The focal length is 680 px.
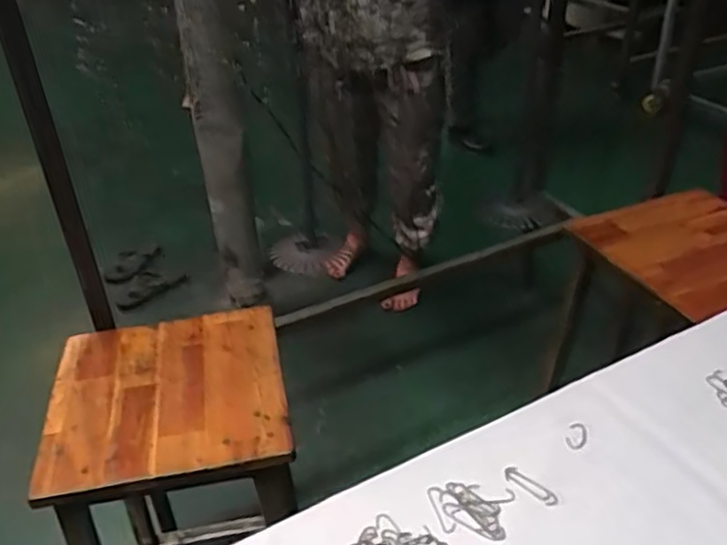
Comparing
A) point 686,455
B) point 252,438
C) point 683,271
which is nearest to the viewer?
point 686,455

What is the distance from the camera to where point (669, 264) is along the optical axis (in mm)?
1103

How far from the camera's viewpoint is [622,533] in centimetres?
52.0

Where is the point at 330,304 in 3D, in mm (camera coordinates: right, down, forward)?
(-75, 74, 1550)

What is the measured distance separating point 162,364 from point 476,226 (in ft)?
3.973

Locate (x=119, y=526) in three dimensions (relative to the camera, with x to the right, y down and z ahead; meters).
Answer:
(-0.286, 0.299, 0.786)

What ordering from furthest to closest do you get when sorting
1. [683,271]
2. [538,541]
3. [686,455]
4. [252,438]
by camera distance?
[683,271] > [252,438] > [686,455] > [538,541]

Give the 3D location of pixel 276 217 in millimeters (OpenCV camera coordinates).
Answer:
(-294, -187, 2285)

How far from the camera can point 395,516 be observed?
1.739 ft

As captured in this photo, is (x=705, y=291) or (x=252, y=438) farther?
(x=705, y=291)

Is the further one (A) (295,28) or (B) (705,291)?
(A) (295,28)

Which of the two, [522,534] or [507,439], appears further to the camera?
[507,439]

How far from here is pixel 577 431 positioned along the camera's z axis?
59.7 centimetres

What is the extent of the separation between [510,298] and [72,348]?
124.4cm

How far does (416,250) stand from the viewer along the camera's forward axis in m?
2.084

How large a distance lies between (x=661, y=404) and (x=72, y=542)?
2.139 feet

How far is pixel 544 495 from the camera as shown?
546 mm

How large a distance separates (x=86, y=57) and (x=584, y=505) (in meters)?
1.009

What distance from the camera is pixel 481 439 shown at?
23.17 inches

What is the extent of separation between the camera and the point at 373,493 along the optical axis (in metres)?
0.544

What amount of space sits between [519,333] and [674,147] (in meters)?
0.628

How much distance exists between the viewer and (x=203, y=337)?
3.200 ft

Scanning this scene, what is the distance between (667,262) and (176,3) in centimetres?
86.7
